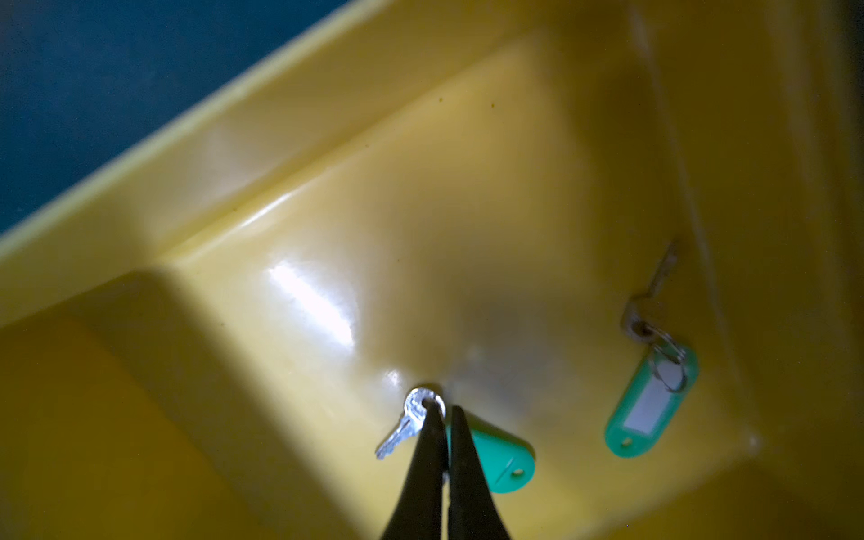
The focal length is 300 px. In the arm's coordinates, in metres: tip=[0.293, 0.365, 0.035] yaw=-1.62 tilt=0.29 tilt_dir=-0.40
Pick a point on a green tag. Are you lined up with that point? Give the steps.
Green tag: at (499, 461)
Spot straight below the gripper: (427, 400)
Offset right in the picture ≈ 0.028 m
Offset up in the picture ≈ -0.025 m
Picture right, in the arm's axes = (cos(yaw), sin(yaw)) = (cos(-1.62), sin(-1.62)) = (-0.049, -0.999)
Picture up, in the arm's axes = (-sin(yaw), cos(yaw)) = (0.999, -0.049)
Move = offset right * picture right + offset up * picture up = 0.028 * (-0.049, -0.999) + (-0.025) * (0.999, -0.049) = (-0.026, -0.027) m
New position = tip + move = (0.293, 0.365) + (-0.026, -0.027) = (0.267, 0.338) m
Distance to move = sqrt((-0.026)^2 + (-0.027)^2) = 0.037 m
Lined up (within 0.02 m)? 0.037 >= 0.02, so no
